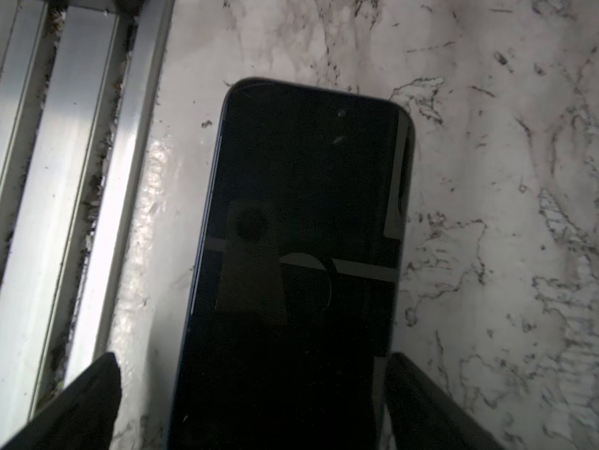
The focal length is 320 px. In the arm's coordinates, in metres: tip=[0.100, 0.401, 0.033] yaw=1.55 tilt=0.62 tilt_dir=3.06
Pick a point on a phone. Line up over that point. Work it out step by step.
Phone: at (278, 408)
Going straight down, the gripper lands at: (250, 361)
Error right in the image ≈ 0.009 m
Error up in the image ≈ -0.014 m
Image right, in the arm's axes = (cos(yaw), sin(yaw)) = (cos(1.55), sin(1.55)) = (0.021, 1.000)
Image up, in the arm's axes = (-sin(yaw), cos(yaw)) = (-1.000, 0.021)
Move = error right × image right + error up × image up = 0.009 × (0.021, 1.000) + (-0.014) × (-1.000, 0.021) = (0.014, 0.009) m
New position = tip + move = (0.100, 0.401) + (0.014, 0.009) = (0.114, 0.410) m
Distance to move = √(0.014² + 0.009²) = 0.017 m
Lined up before the move (within 0.02 m)? 0.017 < 0.02, so yes
